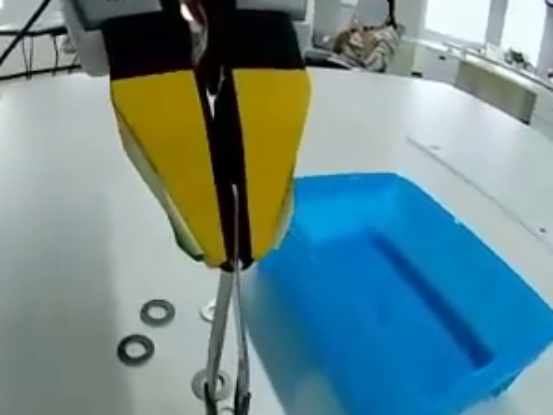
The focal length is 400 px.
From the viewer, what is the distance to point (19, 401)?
5.47 inches

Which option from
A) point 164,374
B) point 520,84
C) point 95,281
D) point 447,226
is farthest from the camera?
point 520,84

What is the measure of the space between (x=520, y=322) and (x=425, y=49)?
3480 mm

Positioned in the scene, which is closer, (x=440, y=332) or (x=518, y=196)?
(x=440, y=332)

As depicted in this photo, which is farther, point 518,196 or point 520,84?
point 520,84

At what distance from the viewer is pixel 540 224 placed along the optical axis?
1.274 ft

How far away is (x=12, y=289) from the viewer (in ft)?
0.654

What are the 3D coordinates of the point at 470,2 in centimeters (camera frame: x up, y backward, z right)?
(289.5, -450.8, 279.0)

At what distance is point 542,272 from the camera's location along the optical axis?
0.994ft

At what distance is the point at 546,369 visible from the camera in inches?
8.04

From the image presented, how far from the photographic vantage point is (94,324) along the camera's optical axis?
0.623 ft

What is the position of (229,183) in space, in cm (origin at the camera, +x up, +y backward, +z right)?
(0.6, -9.3, -1.1)

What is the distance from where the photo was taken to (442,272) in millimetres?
247

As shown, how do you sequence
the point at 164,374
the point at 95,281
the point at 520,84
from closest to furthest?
the point at 164,374, the point at 95,281, the point at 520,84

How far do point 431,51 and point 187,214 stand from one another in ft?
11.575

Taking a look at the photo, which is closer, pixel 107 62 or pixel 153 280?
pixel 107 62

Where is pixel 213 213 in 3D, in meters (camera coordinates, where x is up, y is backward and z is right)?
(-0.001, -0.086, -0.014)

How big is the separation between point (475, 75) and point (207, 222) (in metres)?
3.337

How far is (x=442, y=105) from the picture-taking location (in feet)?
2.651

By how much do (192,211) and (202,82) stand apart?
0.032 metres

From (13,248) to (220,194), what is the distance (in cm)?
22.5

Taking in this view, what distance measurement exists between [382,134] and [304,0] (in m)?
0.452

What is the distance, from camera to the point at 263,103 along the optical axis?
9.4 cm
